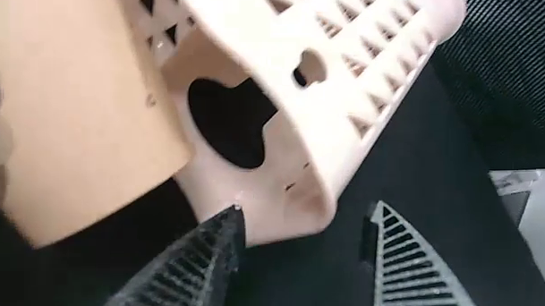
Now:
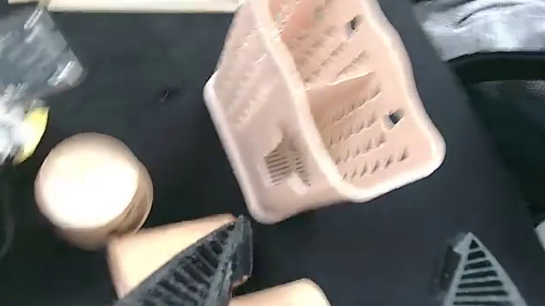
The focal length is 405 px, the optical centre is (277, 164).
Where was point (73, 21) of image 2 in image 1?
out of view
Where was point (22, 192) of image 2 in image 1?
out of view
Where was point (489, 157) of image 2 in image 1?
[454, 140]
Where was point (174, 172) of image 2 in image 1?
out of view
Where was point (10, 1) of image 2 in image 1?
out of view
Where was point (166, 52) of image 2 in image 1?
out of view
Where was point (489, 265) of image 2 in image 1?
on the gripper
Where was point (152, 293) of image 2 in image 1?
on the gripper
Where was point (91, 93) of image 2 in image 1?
out of view
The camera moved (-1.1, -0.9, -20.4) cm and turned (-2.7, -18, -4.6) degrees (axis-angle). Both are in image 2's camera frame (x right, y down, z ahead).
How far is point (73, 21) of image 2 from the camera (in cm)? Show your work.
Match in image 1: out of view, so can't triangulate
Estimated depth ≈ 33.2 cm
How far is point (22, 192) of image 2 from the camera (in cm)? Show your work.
Match in image 1: out of view, so can't triangulate
Estimated depth ≈ 29.7 cm
